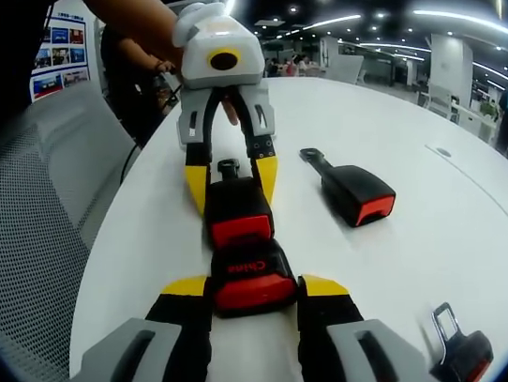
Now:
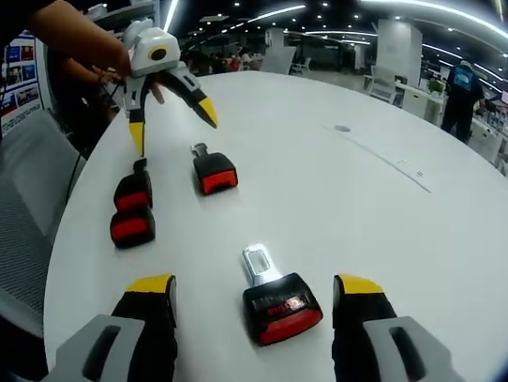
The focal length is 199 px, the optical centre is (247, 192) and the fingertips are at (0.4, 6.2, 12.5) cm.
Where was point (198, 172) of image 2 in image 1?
[348, 192]
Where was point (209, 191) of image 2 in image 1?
[361, 220]
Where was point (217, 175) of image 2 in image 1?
[378, 201]
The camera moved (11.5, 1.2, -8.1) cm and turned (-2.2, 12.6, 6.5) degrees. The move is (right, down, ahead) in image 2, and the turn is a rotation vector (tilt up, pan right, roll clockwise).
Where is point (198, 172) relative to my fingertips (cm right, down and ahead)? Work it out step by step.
In image 1: (348, 192)
Lens distortion: too large to triangulate
Estimated depth ≈ 25.2 cm
Right of the camera ≈ -6.4 cm
Down from the camera ≈ -2.6 cm
Offset = (right, down, depth) - fingertips = (-6.4, -2.6, 25.2) - (0.4, 6.2, 12.5) = (-6.8, -8.8, 12.7) cm
If I closed now, would that point be between the fingertips? no
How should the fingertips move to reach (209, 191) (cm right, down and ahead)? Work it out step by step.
In image 1: (361, 220)
Lens distortion: too large to triangulate
Estimated depth ≈ 25.0 cm
Right of the camera = (x - centre x) · depth / focal length = (209 - 247) · 25.0 / 199 = -4.8 cm
Down from the camera = (y - centre y) · depth / focal length = (191 - 192) · 25.0 / 199 = -0.1 cm
Offset = (right, down, depth) - fingertips = (-4.8, -0.1, 25.0) - (0.4, 6.2, 12.5) = (-5.2, -6.3, 12.5) cm
If I closed now, would that point be between the fingertips? no
